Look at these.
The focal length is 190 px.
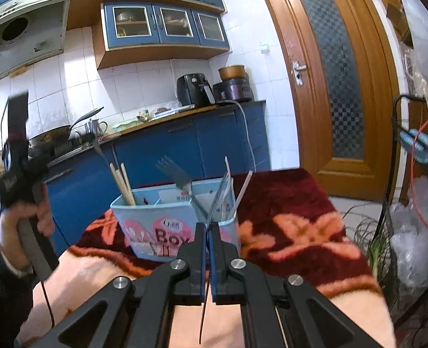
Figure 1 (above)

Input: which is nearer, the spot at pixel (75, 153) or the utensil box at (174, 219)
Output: utensil box at (174, 219)
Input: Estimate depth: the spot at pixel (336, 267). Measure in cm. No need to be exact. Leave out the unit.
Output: 18
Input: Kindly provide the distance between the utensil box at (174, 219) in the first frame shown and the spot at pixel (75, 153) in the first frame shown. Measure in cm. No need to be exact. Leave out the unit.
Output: 64
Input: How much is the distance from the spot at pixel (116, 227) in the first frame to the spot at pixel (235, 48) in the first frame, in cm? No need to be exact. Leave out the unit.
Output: 168
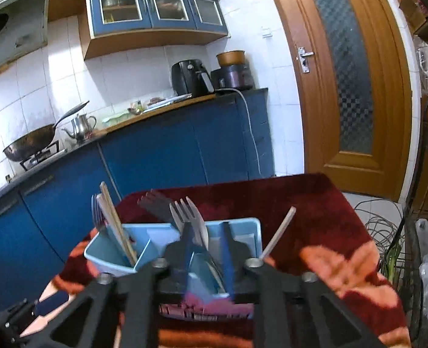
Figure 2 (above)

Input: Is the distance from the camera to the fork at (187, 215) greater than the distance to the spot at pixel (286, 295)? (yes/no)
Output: Yes
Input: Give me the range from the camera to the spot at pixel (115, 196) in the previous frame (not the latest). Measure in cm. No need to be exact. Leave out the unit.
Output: 76
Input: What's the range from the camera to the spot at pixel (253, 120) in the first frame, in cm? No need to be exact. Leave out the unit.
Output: 141
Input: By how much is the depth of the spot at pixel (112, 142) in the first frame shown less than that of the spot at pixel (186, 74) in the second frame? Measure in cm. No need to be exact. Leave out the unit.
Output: 33
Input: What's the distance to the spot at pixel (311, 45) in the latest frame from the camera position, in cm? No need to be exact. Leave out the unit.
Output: 86
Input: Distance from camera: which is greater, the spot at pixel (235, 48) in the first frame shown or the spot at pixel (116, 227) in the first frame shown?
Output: spot at pixel (235, 48) in the first frame shown
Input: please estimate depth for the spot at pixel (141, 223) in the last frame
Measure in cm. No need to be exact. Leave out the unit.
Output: 38
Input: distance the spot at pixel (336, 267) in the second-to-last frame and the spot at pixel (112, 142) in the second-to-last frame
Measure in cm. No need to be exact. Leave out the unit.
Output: 85
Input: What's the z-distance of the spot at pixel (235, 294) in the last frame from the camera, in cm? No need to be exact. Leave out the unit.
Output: 6
